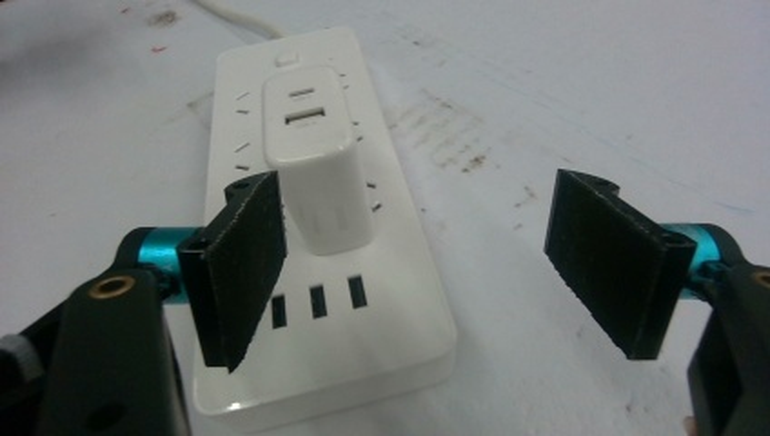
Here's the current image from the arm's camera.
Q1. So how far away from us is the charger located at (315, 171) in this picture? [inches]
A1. ~4.6 in

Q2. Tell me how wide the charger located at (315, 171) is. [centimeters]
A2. ~2.4 cm

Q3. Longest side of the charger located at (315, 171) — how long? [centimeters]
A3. ~6.5 cm

